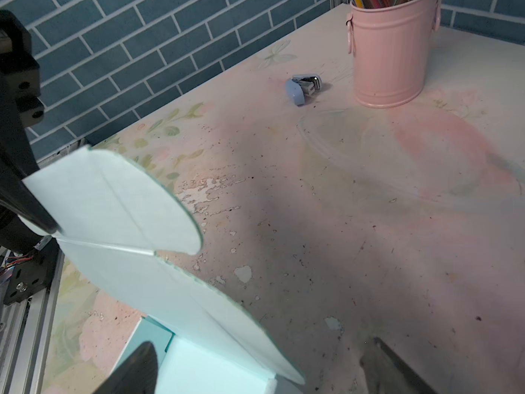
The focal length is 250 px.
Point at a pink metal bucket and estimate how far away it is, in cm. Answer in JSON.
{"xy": [388, 33], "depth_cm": 28.9}
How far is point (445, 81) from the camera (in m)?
0.348
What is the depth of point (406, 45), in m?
0.295
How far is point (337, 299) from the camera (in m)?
0.231
